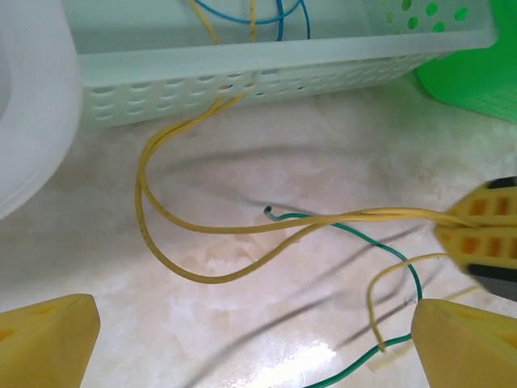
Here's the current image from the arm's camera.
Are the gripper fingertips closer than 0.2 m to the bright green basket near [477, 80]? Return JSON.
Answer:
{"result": false}
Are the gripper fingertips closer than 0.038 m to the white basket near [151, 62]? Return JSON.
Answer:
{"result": false}
